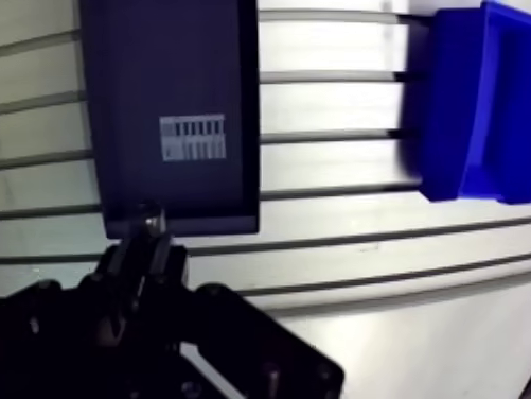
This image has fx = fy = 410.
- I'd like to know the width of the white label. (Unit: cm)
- Roughly 3.6 centimetres
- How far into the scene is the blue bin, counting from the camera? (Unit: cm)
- Roughly 28.8 centimetres
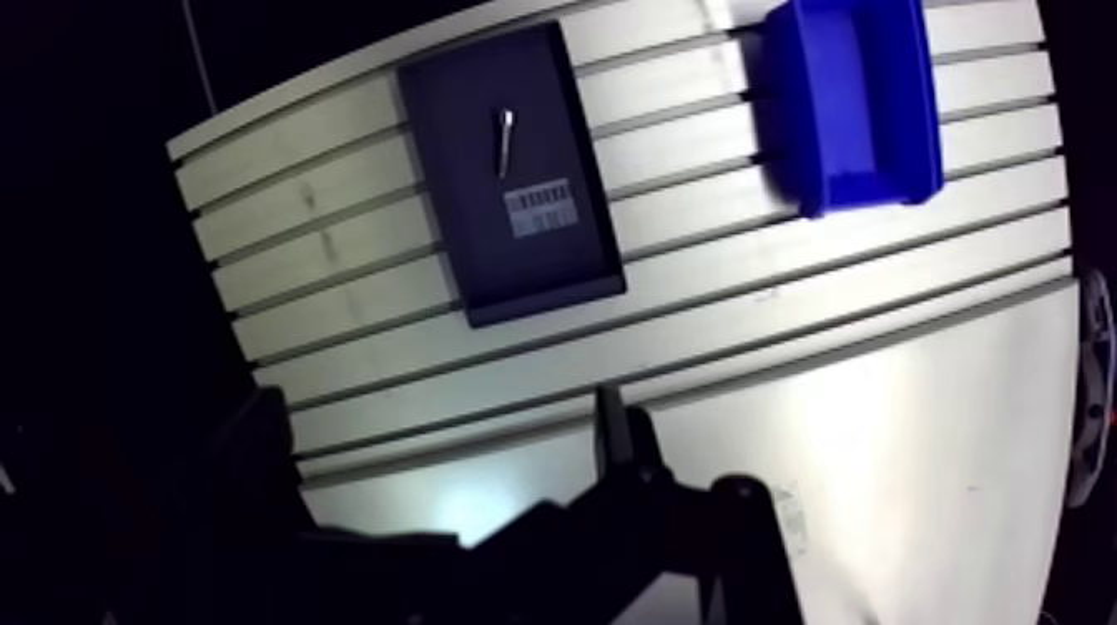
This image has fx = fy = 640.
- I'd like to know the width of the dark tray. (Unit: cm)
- Roughly 12.6 centimetres
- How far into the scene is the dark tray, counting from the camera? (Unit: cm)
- Roughly 48.7 centimetres
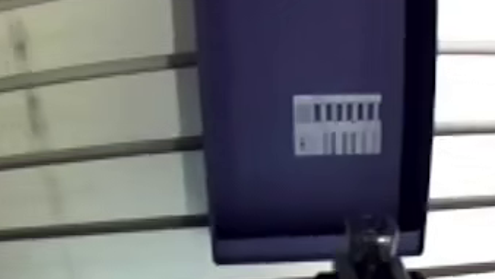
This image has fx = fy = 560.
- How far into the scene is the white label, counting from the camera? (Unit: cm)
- Roughly 31.5 centimetres
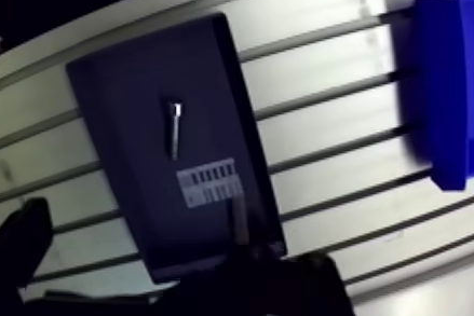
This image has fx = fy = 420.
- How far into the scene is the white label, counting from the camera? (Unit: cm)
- Roughly 35.3 centimetres
